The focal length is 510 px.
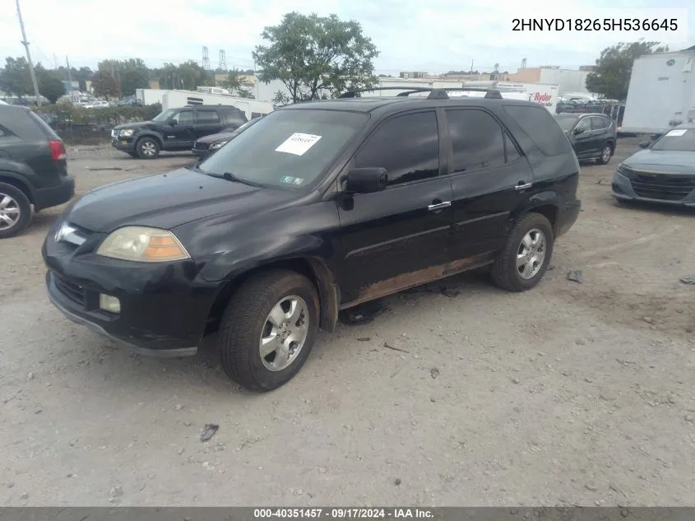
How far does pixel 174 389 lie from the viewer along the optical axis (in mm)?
3303

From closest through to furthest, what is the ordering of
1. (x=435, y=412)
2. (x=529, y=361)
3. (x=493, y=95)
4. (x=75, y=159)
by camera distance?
(x=435, y=412)
(x=529, y=361)
(x=493, y=95)
(x=75, y=159)

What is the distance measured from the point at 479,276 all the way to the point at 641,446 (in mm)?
2714

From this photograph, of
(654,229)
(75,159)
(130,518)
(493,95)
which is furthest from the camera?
(75,159)

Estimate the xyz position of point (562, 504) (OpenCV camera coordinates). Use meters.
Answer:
(1.05, 1.18, 2.46)

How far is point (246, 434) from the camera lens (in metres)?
2.90

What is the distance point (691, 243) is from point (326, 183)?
19.5 ft

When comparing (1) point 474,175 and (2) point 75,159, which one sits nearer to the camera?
(1) point 474,175

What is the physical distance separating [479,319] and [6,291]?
14.4 ft

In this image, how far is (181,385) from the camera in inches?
132

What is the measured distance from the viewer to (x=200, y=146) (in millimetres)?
13469

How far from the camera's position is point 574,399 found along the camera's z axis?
3.28 m

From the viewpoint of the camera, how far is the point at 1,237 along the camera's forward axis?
21.0ft

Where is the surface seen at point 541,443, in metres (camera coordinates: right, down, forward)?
(1.10, 1.04, 2.87)

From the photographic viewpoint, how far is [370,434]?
9.57 ft

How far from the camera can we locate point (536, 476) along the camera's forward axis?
2617 millimetres

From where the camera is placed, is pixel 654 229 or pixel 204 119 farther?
pixel 204 119

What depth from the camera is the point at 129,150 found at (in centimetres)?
1593

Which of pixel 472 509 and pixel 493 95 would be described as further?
pixel 493 95

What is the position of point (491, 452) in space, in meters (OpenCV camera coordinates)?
(0.80, 1.06, 2.79)

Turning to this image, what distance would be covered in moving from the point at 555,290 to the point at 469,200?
65.9 inches

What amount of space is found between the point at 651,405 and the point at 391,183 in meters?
2.26

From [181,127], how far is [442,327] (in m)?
14.6
